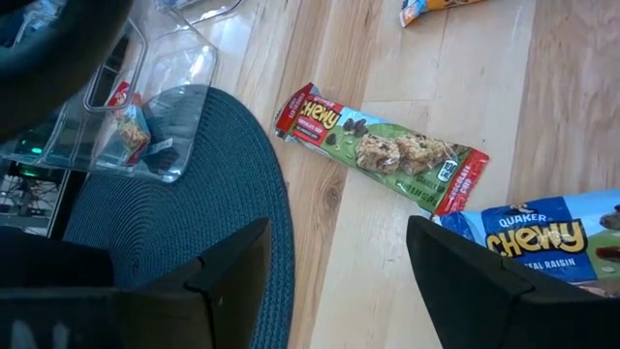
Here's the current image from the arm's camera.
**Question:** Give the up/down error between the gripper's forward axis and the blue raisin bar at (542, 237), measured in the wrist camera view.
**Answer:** 0.8 cm down

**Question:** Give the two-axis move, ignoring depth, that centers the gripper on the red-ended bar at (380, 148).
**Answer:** 2.7 cm right, 1.1 cm up

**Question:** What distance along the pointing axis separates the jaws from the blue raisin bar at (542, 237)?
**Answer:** 1.0 cm

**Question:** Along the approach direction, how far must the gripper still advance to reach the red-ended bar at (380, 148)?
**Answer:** 7.2 cm

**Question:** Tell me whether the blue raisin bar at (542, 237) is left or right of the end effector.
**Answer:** Right

